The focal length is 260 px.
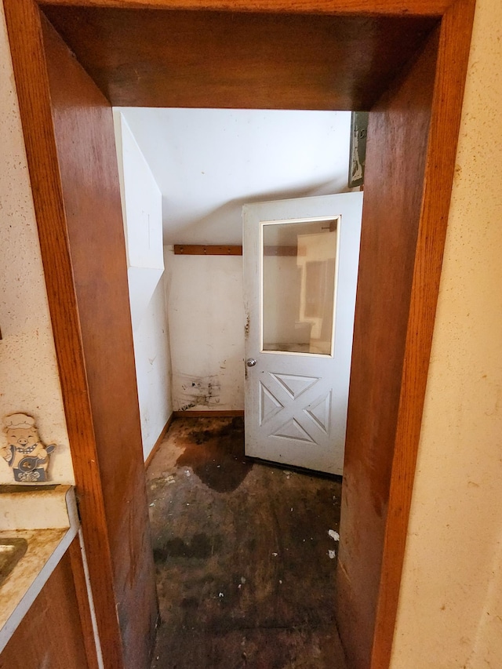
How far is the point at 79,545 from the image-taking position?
22.0 inches

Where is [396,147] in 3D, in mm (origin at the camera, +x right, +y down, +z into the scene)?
(303, -390, 535)

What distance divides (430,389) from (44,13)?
2.87 ft

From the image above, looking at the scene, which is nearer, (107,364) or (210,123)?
(107,364)

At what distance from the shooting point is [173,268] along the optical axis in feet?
7.82

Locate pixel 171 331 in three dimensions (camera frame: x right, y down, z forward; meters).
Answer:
(-0.78, -0.03, 2.52)

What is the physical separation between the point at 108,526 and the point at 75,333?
45 cm

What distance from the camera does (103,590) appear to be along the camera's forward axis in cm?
59

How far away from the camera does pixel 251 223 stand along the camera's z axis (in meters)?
1.57

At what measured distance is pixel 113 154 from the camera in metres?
0.67

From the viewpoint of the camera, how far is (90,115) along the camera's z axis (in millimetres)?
540

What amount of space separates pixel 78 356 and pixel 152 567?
0.87 metres

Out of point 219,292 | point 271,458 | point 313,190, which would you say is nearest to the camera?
point 313,190

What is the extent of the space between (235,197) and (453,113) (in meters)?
1.36

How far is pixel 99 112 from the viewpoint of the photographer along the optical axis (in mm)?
575

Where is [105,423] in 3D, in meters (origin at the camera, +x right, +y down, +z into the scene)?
(-0.33, 0.20, 0.59)

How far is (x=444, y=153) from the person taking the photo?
0.41 meters

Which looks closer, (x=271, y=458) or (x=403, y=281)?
(x=403, y=281)

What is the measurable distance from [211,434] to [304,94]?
7.61 feet

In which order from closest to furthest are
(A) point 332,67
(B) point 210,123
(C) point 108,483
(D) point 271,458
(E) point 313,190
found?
(A) point 332,67
(C) point 108,483
(B) point 210,123
(E) point 313,190
(D) point 271,458

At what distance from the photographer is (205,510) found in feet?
4.98

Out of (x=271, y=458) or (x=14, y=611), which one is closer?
(x=14, y=611)

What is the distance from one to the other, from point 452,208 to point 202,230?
1920mm
